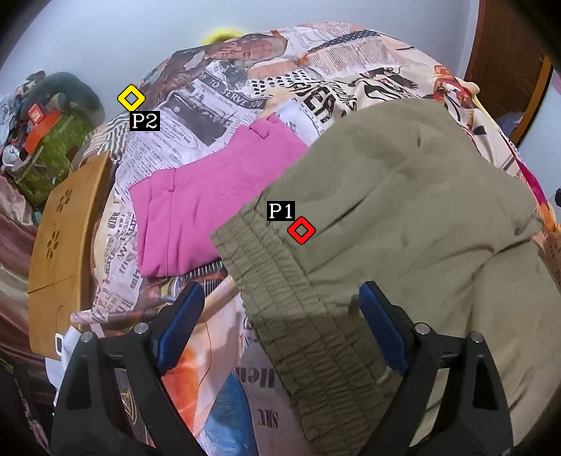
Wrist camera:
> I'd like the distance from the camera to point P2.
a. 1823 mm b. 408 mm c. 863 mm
c. 863 mm
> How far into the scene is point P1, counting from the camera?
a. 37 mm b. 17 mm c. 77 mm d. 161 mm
d. 161 mm
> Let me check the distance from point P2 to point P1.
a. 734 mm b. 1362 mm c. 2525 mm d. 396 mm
b. 1362 mm
